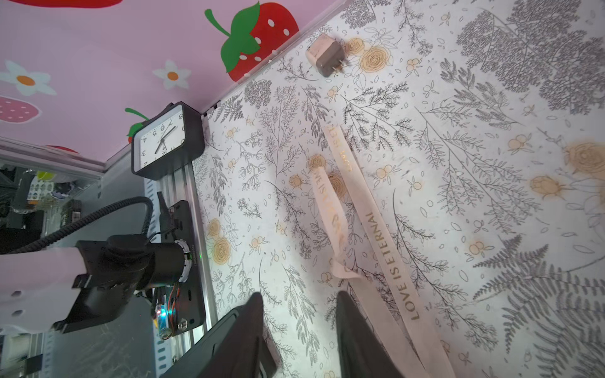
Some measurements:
- what's the real distance the ribbon at (x=386, y=235) to the clock at (x=164, y=140)
Roughly is fine.
- It comes to 42 cm.
- Range to the clock at (x=164, y=140)? Roughly is fine.
- Looks like 41 cm.
- From where this photo was taken, how far away is the ribbon at (x=386, y=235)? Roughly is fine.
- It's roughly 25 cm from the lens.
- Range to the point at (x=216, y=218)? Roughly is fine.
- Somewhere near 36 cm.
- When you look at this photo, can you tell me which of the two, the point at (x=480, y=217) or the point at (x=359, y=116), is positioned farther away from the camera that took it?
- My answer is the point at (x=359, y=116).
- Find which of the point at (x=304, y=146) and the point at (x=463, y=217) lies farther from the camera.
- The point at (x=304, y=146), I'd say.
